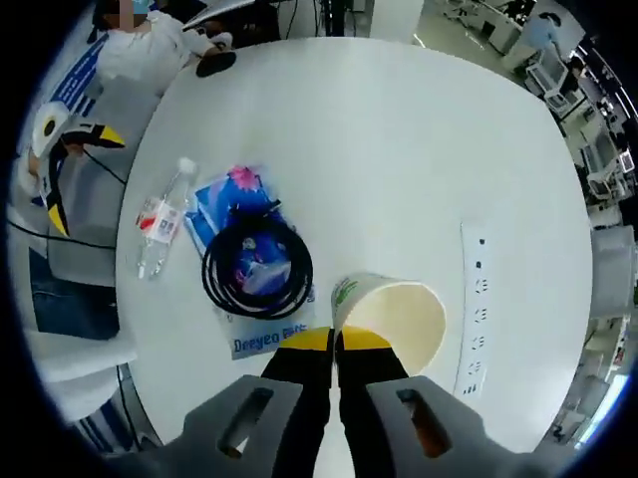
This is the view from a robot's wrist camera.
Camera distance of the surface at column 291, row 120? 27.2 centimeters
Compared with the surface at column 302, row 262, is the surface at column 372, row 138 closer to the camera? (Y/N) N
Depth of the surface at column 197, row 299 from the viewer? 22.2 centimeters
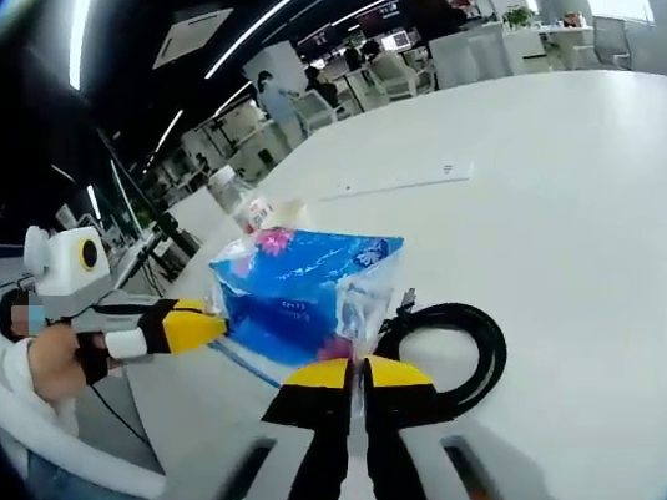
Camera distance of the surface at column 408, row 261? 28.8 centimeters
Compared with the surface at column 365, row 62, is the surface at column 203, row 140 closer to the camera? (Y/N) N
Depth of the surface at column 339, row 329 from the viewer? 12.2 centimeters
